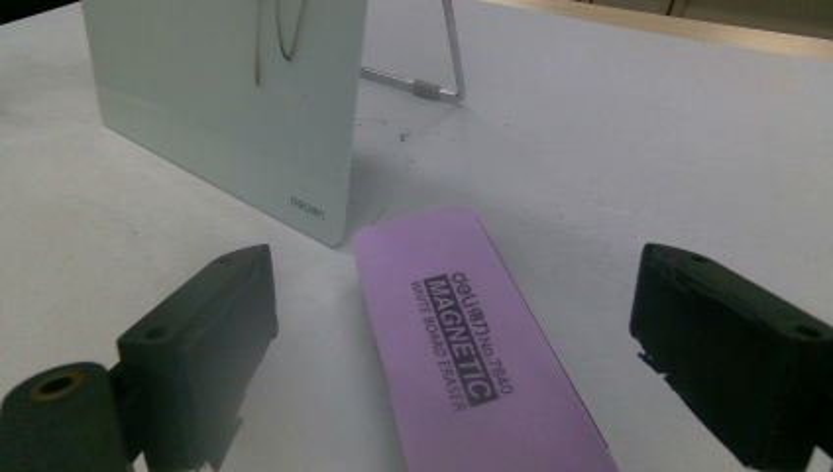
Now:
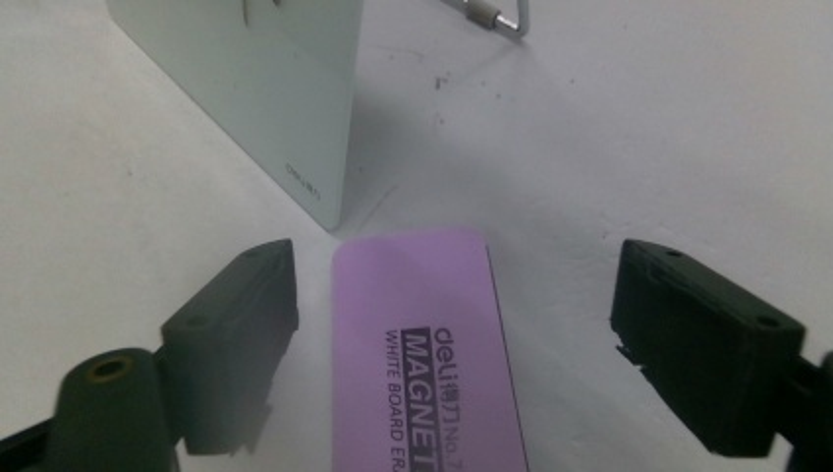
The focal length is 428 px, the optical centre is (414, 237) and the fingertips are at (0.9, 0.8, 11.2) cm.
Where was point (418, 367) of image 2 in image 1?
[444, 302]
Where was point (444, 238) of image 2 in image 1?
[441, 216]
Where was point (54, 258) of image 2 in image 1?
[63, 310]
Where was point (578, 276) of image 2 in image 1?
[549, 246]
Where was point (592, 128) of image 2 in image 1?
[530, 150]
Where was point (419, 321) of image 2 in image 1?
[436, 272]
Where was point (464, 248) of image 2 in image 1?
[459, 220]
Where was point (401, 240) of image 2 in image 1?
[407, 222]
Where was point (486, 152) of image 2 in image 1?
[453, 176]
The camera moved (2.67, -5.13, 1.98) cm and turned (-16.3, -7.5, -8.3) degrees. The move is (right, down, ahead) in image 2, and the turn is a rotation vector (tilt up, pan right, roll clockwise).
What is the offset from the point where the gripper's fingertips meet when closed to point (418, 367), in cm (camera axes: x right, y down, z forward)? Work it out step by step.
Match in image 1: (444, 302)
Lens distortion: small
With the camera's turn undone = (444, 302) rotated by (16.3, 7.5, 8.3) degrees = (500, 188)
Shift in y = 188 - 367 = -179 px
Pixels from centre = 188 - 237 = -49 px
Depth = (focal length * move down - pixels from centre * move ahead) / shift = (428 * (-5.13) - (-49) * 1.98) / (-179) = (-2195.64 - (-97.02)) / (-179) = -2098.62 / (-179) = 11.7 cm
Right of the camera = (x - centre x) * depth / focal length = (418 - 414) * 11.7 / 428 = 0.1 cm
Down from the camera = (y - centre y) * depth / focal length = (367 - 237) * 11.7 / 428 = 3.6 cm
From the fingertips = (right, down, depth) - fingertips = (0.1, 3.6, 11.7) - (0.9, 0.8, 11.2) = (-0.8, 2.8, 0.5) cm
Between the fingers? no
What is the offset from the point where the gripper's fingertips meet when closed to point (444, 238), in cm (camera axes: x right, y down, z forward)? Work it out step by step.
Match in image 1: (441, 216)
Lens distortion: small
With the camera's turn undone = (441, 216) rotated by (16.3, 7.5, 8.3) degrees = (514, 96)
Shift in y = 96 - 238 = -142 px
Pixels from centre = 96 - 237 = -141 px
Depth = (focal length * move down - pixels from centre * move ahead) / shift = (428 * (-5.13) - (-141) * 1.98) / (-142) = (-2195.64 - (-279.18)) / (-142) = -1916.46 / (-142) = 13.5 cm
Right of the camera = (x - centre x) * depth / focal length = (444 - 414) * 13.5 / 428 = 0.9 cm
Down from the camera = (y - centre y) * depth / focal length = (238 - 237) * 13.5 / 428 = 0.0 cm
From the fingertips = (right, down, depth) - fingertips = (0.9, 0.0, 13.5) - (0.9, 0.8, 11.2) = (0.0, -0.8, 2.3) cm
Between the fingers? no
